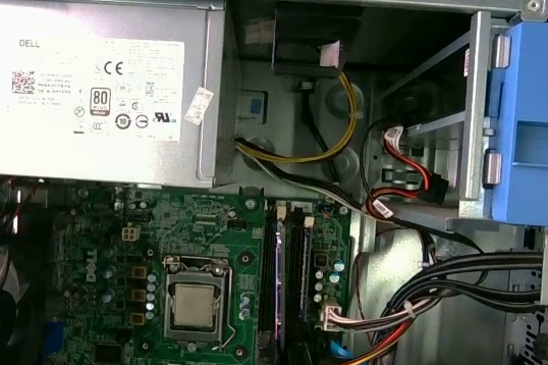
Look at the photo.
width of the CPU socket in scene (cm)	4.7
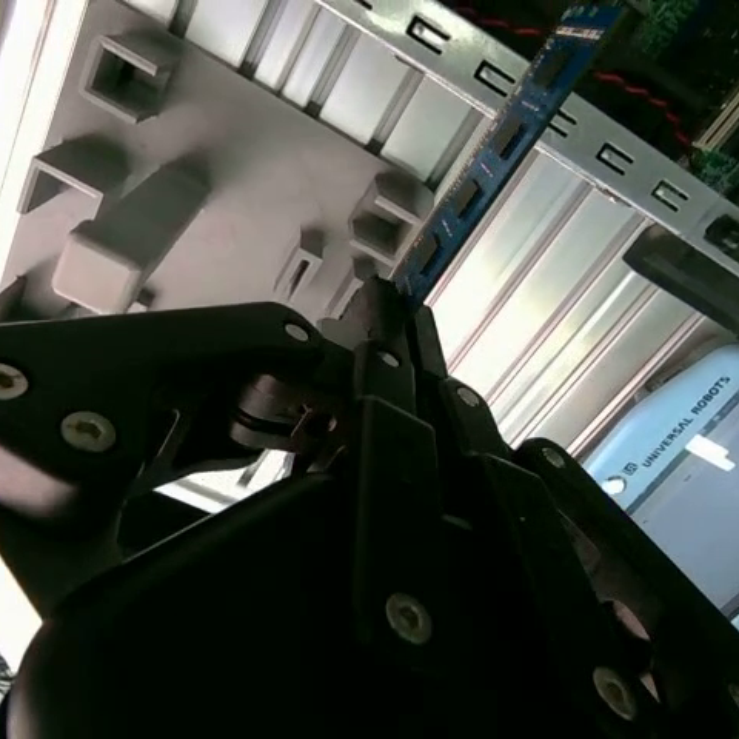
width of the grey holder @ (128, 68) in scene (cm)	4.1
